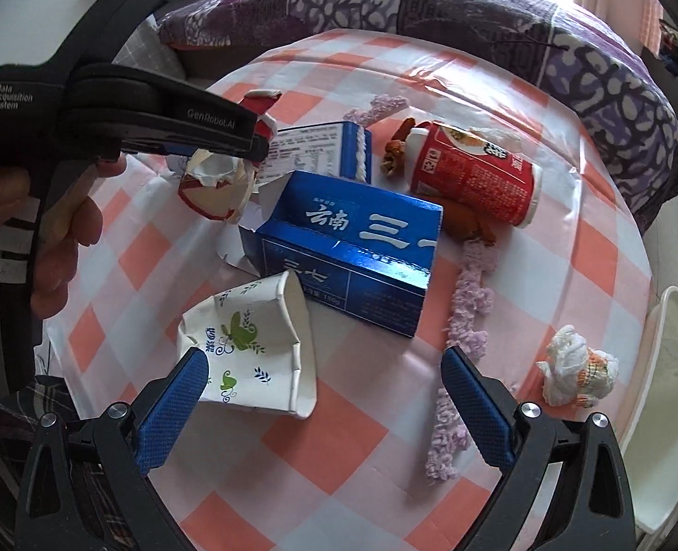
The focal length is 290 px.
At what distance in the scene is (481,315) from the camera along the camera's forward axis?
6.51 inches

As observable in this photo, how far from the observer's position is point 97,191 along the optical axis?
11.39 inches

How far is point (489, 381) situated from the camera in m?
0.084

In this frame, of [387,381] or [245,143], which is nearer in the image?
[245,143]

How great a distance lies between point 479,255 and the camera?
17.0 cm

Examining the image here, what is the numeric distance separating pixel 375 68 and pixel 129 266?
0.350 m

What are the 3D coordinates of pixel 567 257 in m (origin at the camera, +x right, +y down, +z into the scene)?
(0.176, -0.013, 0.169)

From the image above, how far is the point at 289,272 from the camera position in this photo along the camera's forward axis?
16.2 centimetres

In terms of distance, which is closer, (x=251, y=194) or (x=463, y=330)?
(x=463, y=330)

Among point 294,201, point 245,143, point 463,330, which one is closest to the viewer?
point 245,143

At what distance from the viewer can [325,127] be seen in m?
0.215

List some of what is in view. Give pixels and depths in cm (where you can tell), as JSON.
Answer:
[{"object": "smaller blue box", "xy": [326, 149], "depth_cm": 20.7}, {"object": "crushed white paper cup", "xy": [252, 354], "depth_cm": 14.9}, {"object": "blue carton", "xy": [350, 251], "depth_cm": 15.6}, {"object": "crumpled wrapper", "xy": [578, 372]}]

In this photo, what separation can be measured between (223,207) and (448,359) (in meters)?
0.164

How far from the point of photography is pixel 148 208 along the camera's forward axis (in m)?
0.248

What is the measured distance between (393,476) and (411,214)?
15.3cm

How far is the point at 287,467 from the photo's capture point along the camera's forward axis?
0.470ft

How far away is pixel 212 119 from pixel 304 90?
9.96 inches

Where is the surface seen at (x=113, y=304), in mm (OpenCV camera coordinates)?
(-210, 28, 207)
